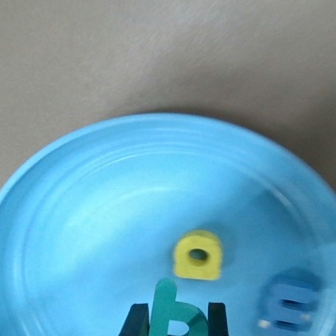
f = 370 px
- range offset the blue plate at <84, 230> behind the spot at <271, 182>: 1.1 inches
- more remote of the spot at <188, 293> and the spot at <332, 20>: The spot at <188, 293>
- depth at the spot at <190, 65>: 6.9 inches
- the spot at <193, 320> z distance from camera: 5.7 inches
